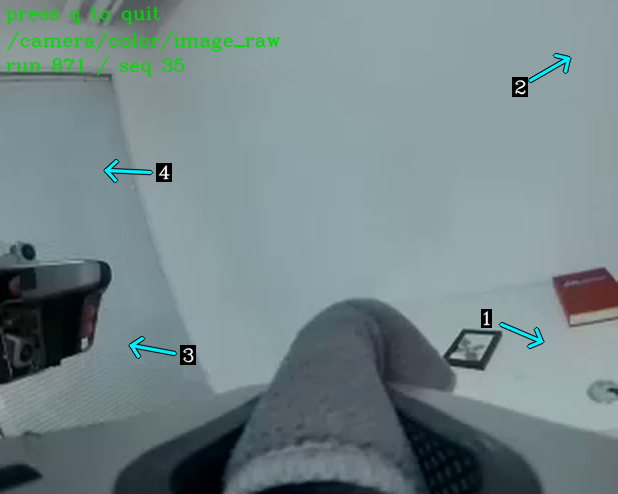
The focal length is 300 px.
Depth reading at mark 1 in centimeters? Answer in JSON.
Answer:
{"answer_cm": 57}
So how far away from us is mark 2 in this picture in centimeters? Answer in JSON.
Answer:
{"answer_cm": 58}
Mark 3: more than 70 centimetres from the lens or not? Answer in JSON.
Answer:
{"answer": true}
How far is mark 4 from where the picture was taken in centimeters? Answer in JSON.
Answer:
{"answer_cm": 147}
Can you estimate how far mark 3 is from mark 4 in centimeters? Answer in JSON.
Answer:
{"answer_cm": 94}
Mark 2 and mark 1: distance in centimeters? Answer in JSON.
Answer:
{"answer_cm": 77}
